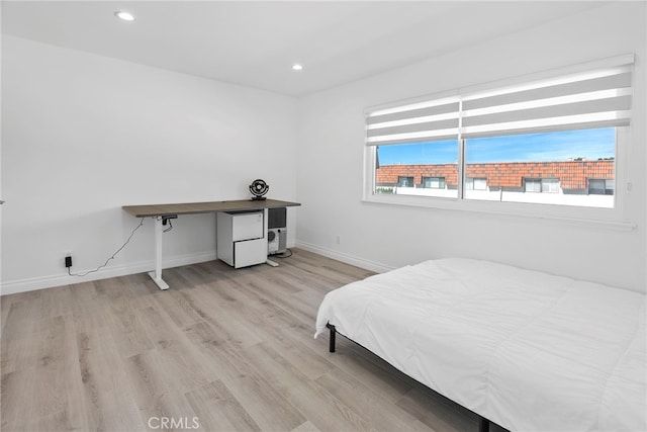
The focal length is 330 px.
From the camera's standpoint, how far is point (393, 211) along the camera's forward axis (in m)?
3.94

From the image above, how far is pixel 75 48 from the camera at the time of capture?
11.1ft

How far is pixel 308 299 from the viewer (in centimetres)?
323

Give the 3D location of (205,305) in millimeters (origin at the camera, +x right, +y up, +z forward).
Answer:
(-1107, -836, 3088)

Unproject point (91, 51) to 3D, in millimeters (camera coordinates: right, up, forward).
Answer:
(-2433, 1728, 3445)

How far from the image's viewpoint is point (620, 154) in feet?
8.01

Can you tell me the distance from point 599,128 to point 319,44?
96.6 inches

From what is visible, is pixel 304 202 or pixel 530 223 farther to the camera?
pixel 304 202

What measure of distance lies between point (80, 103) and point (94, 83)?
0.27m

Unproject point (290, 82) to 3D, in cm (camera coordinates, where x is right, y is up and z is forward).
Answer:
(-45, 181, 445)

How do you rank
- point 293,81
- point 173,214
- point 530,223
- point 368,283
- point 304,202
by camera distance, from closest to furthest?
point 368,283, point 530,223, point 173,214, point 293,81, point 304,202

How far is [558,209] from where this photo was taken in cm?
273

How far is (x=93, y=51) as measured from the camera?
3.44m

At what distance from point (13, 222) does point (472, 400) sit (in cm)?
417

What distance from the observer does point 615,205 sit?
8.11 ft

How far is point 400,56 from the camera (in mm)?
3420

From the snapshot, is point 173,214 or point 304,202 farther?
point 304,202

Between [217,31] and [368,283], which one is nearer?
[368,283]

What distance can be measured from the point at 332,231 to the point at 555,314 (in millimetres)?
3162

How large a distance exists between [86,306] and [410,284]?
2881 millimetres

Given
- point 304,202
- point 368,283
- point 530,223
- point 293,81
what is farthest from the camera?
point 304,202

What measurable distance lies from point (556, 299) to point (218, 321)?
2480 millimetres

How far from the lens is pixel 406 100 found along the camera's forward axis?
3.70 m
